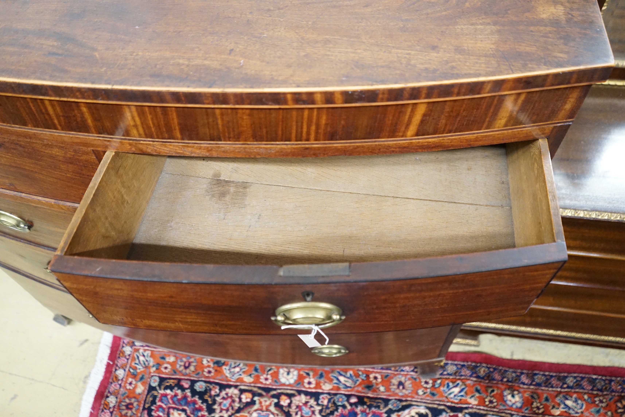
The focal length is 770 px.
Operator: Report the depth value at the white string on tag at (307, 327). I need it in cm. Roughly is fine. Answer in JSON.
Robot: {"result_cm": 82}
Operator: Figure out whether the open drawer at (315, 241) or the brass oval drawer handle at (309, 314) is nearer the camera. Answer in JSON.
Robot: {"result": "brass oval drawer handle"}
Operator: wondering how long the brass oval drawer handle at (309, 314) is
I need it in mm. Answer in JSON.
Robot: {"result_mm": 75}
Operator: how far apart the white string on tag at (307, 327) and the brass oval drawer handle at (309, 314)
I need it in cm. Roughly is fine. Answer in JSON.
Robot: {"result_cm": 3}
